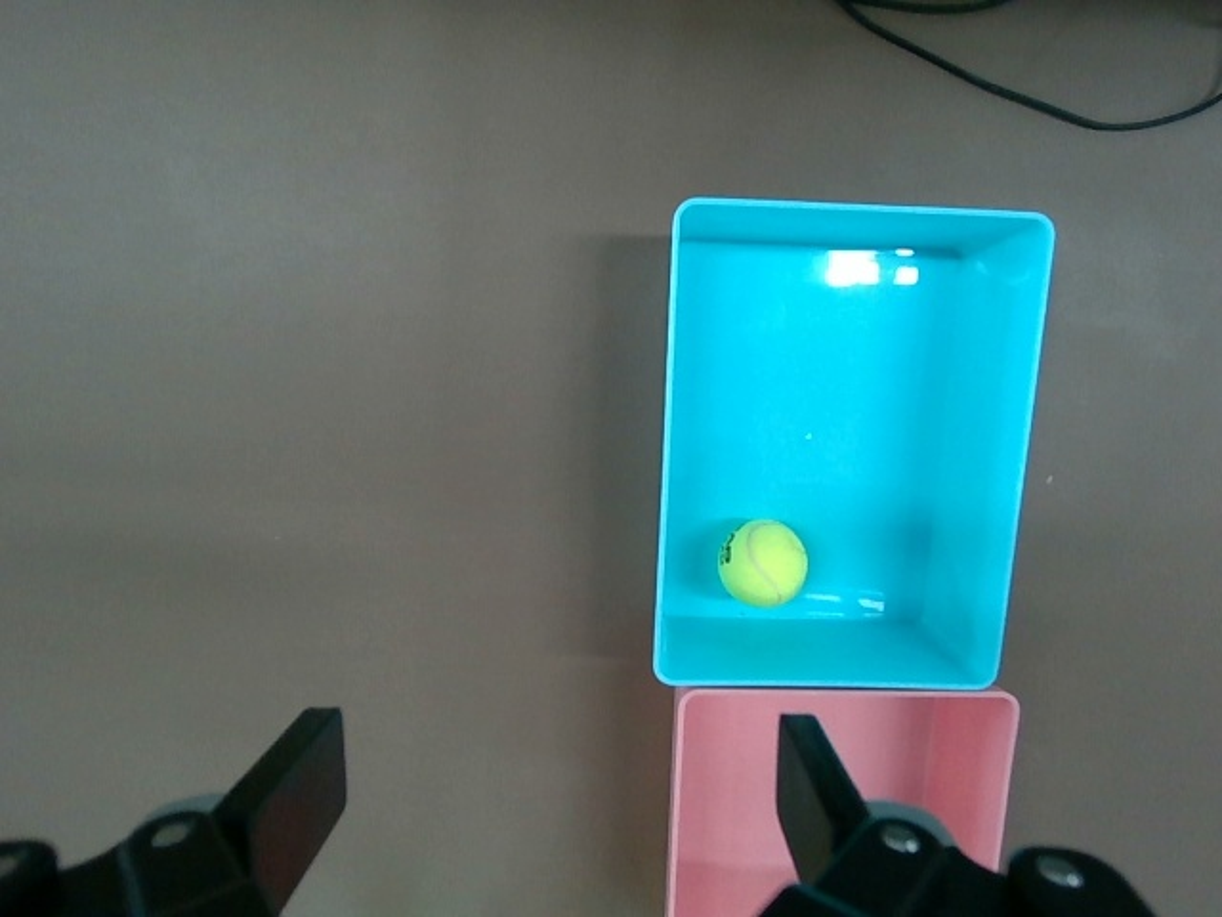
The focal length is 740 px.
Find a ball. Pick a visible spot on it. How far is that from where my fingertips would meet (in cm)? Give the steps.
Where the fingertips would meet: pixel (567, 730), depth ≈ 16.4 cm
Ball: pixel (766, 560), depth ≈ 52.2 cm
Ahead = object depth − fingertip depth = 52.2 − 16.4 = 35.8 cm
Right of the fingertips ≈ 11.7 cm
Down from the fingertips ≈ 1.0 cm
Straight-line distance = √(ahead² + right² + down²) = √(35.8² + 11.7² + 1.0²) = 37.7 cm
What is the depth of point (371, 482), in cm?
57.0
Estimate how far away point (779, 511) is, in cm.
58.1
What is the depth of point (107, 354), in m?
0.55
